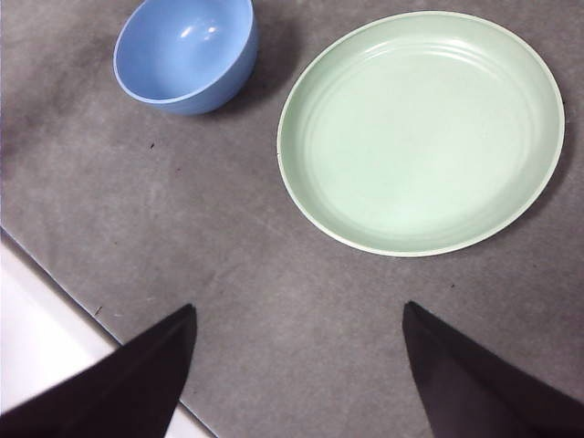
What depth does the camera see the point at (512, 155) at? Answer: Depth: 29.4 centimetres.
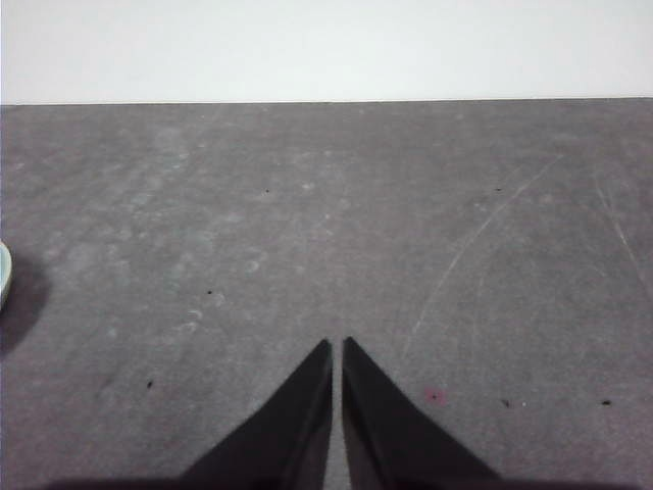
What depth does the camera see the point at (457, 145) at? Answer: Depth: 55.2 centimetres.
